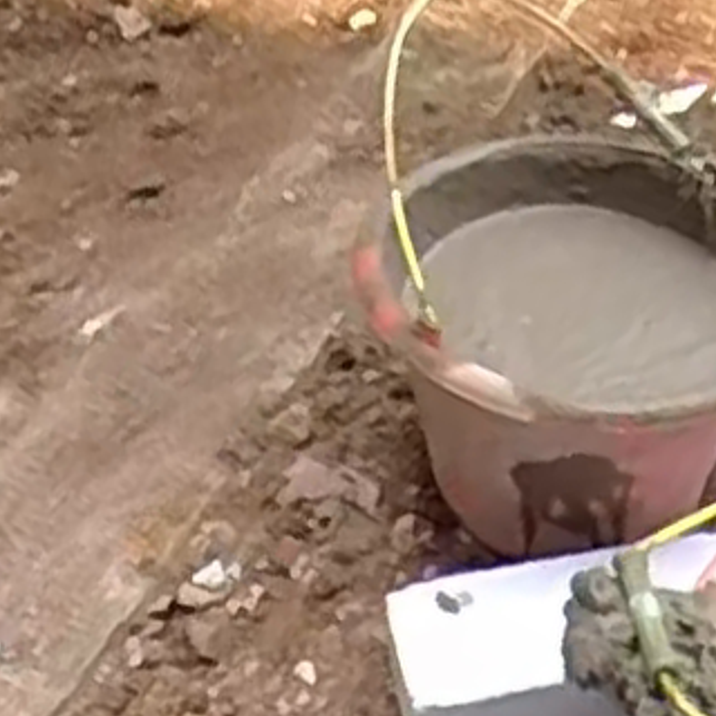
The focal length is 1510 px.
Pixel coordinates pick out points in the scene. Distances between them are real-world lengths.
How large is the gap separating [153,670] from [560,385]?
13.13 inches

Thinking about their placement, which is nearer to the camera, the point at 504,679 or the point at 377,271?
the point at 504,679

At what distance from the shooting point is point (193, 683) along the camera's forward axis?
1021 mm

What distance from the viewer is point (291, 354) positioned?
1.23 metres

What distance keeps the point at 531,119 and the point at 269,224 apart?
0.33 m

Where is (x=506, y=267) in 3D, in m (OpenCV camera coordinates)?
(0.106, -0.064, 1.070)

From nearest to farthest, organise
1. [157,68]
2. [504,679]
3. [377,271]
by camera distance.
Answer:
[504,679]
[377,271]
[157,68]

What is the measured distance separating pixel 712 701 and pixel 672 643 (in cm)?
4.0

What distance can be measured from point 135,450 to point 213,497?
0.09 metres

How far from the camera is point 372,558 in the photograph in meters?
1.07

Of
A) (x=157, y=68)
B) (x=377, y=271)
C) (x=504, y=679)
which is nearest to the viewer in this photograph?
(x=504, y=679)

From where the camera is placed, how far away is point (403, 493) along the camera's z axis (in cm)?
110.3

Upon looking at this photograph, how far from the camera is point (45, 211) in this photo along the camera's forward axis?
1.46 m

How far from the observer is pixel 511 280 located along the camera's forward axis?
1.06 meters

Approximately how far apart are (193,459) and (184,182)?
0.38 metres

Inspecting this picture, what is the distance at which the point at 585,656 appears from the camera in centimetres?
67.1

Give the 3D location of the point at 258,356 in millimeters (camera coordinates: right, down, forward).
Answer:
(-79, 0, 1236)

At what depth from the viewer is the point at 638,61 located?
163.5 centimetres

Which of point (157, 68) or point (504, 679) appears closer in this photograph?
point (504, 679)

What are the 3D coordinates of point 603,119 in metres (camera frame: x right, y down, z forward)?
(0.249, -0.242, 1.533)

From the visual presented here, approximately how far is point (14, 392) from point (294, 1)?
732 millimetres

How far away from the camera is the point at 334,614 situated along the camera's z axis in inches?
40.98
